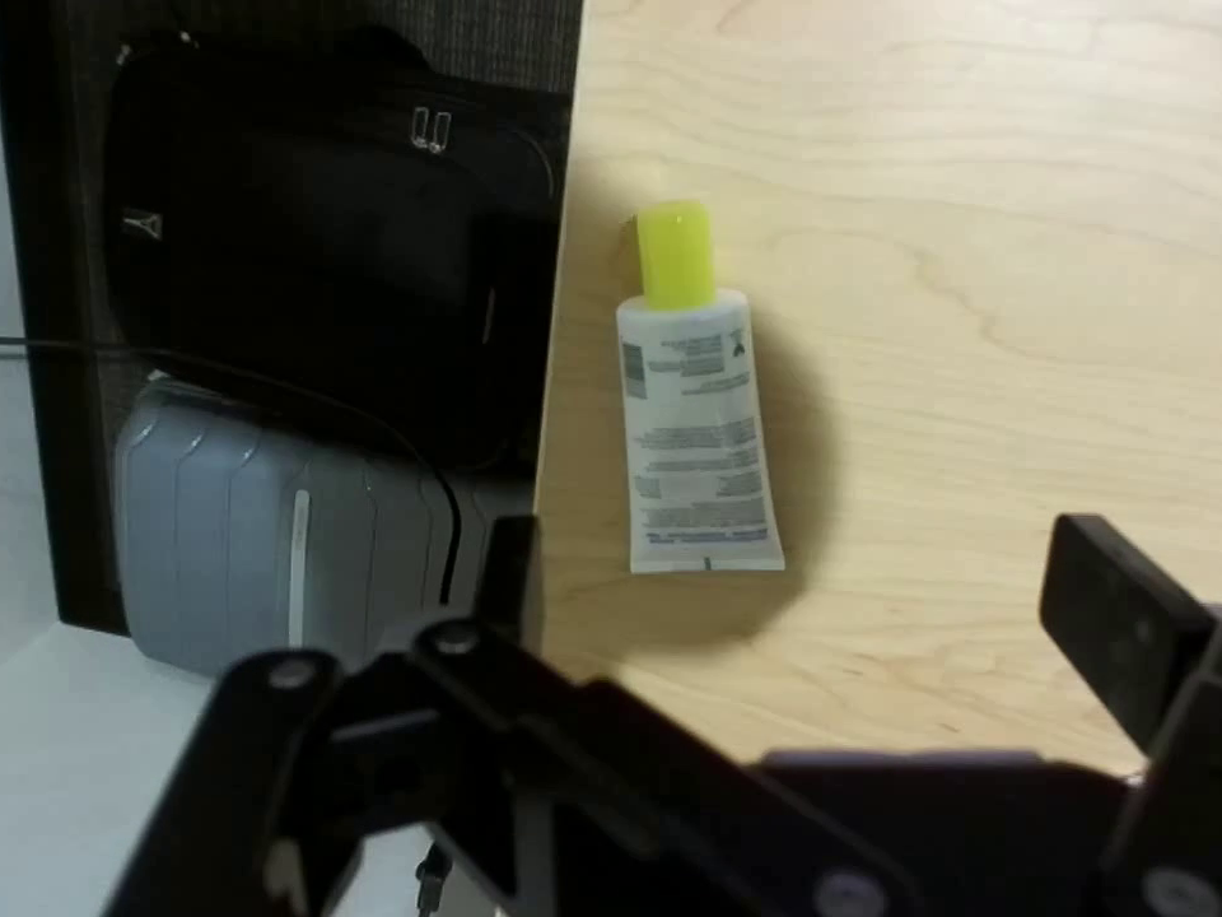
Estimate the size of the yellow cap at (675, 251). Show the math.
Real span ≈ 3.1 cm
Endpoints: (671, 201), (681, 310)
Span in pixels = sqrt((681 - 671)^2 + (310 - 201)^2) = 109 px
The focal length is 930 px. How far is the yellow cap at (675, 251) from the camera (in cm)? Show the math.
Depth = focal length * real span / span in pixels = 930 * 3.1 / 109 = 26.4 cm
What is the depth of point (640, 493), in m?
0.309
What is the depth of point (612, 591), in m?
0.339
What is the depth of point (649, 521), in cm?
31.5
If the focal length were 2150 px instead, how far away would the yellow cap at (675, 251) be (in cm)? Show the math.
Depth = focal length * real span / span in pixels = 2150 * 3.1 / 109 = 61.1 cm
